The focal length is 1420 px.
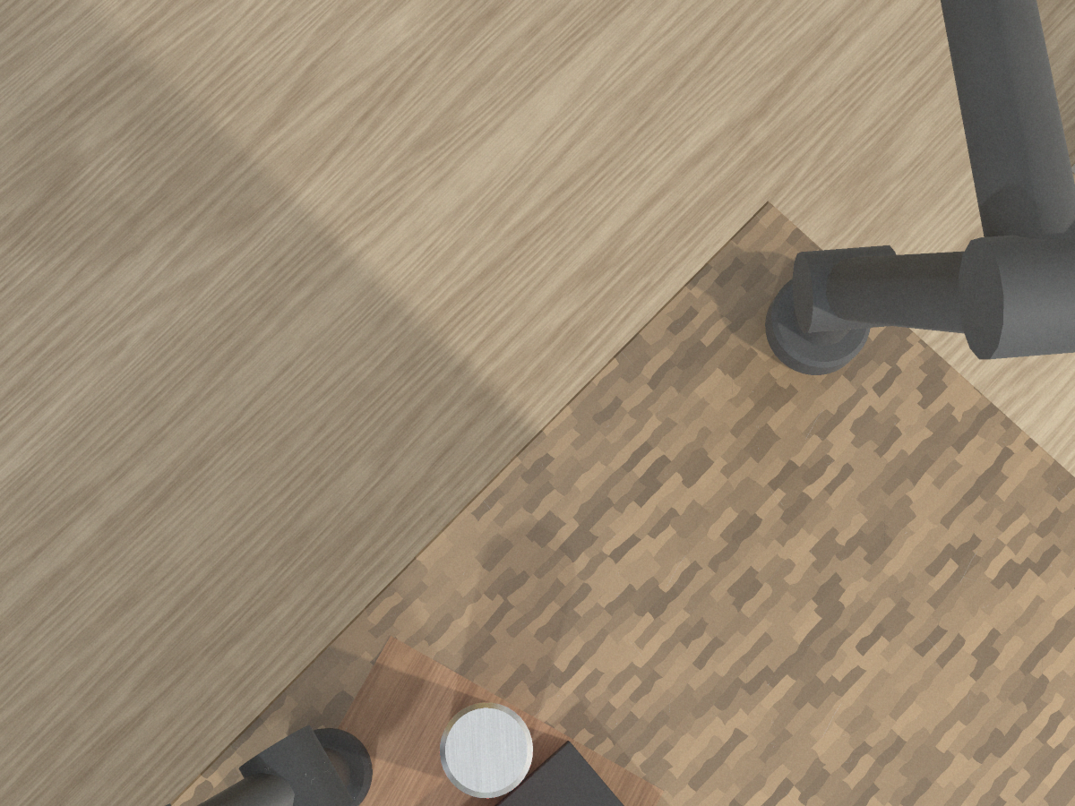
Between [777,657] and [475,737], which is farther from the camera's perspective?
[777,657]

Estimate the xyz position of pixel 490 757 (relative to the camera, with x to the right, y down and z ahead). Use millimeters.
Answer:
(-33, 249, 1002)

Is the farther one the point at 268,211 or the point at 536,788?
the point at 268,211

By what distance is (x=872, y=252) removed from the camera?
107.7cm

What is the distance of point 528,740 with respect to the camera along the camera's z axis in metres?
1.007

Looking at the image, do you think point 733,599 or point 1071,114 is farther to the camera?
point 1071,114

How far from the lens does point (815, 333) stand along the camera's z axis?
1142mm

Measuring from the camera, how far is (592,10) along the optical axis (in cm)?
215.8

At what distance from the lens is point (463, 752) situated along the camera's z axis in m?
1.002

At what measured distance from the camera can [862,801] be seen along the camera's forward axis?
1124mm

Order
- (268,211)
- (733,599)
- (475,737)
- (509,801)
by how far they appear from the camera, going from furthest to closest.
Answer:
(268,211), (733,599), (509,801), (475,737)

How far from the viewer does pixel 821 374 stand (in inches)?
46.93

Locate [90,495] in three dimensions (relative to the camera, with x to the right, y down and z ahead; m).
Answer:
(-0.619, 0.128, 1.973)

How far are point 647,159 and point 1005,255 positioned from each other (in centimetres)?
143.8

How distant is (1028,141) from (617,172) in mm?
1397

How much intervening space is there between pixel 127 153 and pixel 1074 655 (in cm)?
150.2

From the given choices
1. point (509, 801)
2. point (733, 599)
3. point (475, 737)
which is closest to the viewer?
point (475, 737)

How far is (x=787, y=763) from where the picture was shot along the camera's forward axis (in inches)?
44.42

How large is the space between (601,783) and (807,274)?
0.418m

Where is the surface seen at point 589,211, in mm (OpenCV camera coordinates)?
(77, -280, 2088)

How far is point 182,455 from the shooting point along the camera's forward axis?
1.990 metres

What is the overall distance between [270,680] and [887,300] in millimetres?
1251

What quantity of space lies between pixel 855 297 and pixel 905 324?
74 millimetres
